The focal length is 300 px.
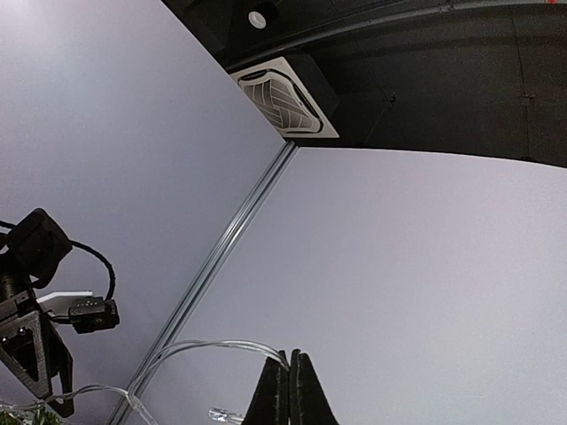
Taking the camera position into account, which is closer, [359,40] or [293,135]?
[359,40]

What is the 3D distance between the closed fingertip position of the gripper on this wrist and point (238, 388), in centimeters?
49.0

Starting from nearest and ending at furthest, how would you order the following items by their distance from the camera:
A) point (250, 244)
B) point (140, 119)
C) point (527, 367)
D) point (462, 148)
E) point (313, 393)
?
point (313, 393) → point (527, 367) → point (140, 119) → point (250, 244) → point (462, 148)

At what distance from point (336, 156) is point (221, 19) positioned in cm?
273.0

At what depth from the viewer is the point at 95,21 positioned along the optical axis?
442mm

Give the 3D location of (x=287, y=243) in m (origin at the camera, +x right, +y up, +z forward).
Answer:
(0.006, -0.068, 0.629)

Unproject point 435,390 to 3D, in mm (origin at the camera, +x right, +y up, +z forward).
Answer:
(198, -236, 314)

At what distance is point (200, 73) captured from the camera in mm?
624

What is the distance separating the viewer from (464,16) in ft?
5.44

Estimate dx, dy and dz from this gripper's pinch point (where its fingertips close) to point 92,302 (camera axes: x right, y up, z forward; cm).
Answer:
(-20.2, -4.4, 16.9)

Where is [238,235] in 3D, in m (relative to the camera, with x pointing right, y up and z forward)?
(-0.114, -0.060, 0.742)

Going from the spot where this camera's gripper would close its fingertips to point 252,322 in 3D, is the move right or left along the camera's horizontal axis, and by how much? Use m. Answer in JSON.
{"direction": "left", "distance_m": 0.064}

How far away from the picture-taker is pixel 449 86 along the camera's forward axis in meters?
2.27

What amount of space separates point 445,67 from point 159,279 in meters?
2.63

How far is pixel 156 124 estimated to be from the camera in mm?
585

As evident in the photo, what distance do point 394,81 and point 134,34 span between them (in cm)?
264.5

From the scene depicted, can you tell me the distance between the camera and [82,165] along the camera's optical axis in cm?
49.9

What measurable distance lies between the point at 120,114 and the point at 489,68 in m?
2.59

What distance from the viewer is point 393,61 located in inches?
94.73

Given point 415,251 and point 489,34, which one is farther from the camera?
point 489,34

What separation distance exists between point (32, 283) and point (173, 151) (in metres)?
0.42

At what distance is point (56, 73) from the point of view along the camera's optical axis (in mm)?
422

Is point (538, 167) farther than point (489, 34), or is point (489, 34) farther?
point (489, 34)

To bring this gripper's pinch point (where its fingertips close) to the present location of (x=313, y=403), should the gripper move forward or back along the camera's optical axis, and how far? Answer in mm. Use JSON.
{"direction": "back", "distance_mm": 31}

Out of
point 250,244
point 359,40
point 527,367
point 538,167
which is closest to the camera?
point 527,367

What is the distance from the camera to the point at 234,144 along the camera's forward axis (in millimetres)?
720

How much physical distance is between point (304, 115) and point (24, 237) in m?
2.61
